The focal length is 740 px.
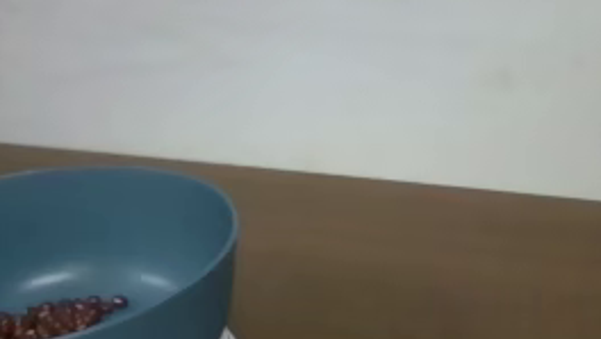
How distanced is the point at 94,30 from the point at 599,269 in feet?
1.581

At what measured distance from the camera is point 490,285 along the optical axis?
479mm

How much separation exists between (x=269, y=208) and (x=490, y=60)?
0.214 metres

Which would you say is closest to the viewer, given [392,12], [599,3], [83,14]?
[599,3]

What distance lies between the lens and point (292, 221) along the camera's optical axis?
23.30 inches

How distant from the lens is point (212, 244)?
0.384 meters

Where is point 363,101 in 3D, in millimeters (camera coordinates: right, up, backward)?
(55, 57, -640)

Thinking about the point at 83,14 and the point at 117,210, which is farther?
the point at 83,14

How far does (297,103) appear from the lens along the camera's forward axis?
2.181ft

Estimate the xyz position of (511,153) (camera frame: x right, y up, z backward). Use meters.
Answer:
(0.176, 0.015, -0.605)

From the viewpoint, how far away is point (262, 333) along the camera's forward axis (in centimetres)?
45.0

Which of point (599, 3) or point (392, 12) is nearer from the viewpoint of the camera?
point (599, 3)

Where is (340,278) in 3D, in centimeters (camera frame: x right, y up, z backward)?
(2.7, -7.4, -50.2)

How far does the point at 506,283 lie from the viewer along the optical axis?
0.480m

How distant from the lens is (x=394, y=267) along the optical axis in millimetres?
513

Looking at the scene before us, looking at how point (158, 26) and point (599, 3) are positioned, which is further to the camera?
point (158, 26)

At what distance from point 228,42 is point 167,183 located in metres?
0.286

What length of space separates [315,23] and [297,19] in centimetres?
1.6

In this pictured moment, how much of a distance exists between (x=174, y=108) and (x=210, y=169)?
63 mm

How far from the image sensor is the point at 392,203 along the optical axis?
61.3cm

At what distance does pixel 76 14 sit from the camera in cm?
71.7

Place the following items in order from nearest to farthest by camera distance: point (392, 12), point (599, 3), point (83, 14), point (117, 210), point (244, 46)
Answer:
point (117, 210) < point (599, 3) < point (392, 12) < point (244, 46) < point (83, 14)

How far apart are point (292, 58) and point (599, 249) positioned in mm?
301
